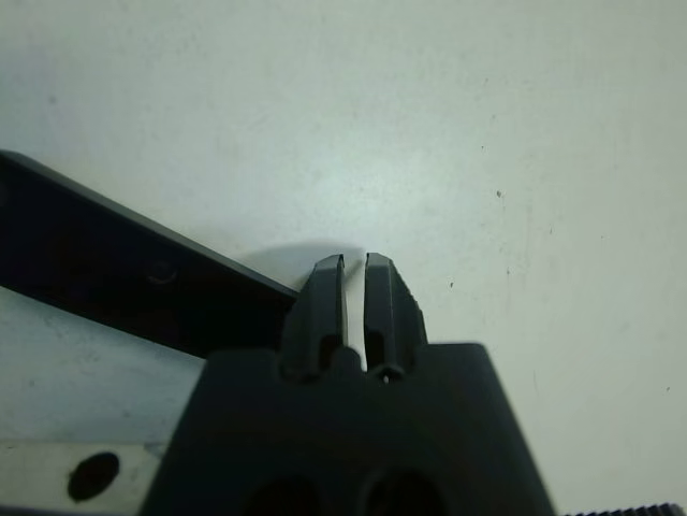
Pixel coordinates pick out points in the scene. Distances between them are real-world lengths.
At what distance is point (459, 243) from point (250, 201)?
0.287 feet

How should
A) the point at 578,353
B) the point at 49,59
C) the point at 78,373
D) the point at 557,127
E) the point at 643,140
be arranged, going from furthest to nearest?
the point at 578,353 → the point at 643,140 → the point at 557,127 → the point at 78,373 → the point at 49,59

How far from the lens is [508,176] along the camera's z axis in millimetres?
137

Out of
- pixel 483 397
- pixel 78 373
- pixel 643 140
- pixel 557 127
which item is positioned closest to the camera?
pixel 483 397

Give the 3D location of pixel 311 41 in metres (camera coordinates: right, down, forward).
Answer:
(-0.013, -0.071, 0.096)

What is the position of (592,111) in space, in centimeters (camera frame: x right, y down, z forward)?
(10.8, -7.5, 14.3)

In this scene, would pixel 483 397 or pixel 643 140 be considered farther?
pixel 643 140

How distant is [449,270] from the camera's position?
140 millimetres

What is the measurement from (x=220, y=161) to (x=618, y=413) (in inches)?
12.27

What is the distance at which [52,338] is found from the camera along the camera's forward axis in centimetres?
9.4

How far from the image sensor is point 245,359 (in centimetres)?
6.2

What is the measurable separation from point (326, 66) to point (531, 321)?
0.154 metres

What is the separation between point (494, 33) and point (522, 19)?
1.4cm

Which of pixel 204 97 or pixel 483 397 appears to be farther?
pixel 204 97

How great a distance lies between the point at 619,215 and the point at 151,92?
217 millimetres

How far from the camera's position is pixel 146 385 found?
0.108m

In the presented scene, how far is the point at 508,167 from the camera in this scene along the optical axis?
136 millimetres

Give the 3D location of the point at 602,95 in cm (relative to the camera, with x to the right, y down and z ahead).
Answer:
(11.4, -8.3, 14.3)

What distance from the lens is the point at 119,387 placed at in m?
0.105

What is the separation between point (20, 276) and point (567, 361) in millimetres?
247

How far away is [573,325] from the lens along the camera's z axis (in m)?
0.184

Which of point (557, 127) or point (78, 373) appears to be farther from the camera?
point (557, 127)

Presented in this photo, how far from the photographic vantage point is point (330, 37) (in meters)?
0.098
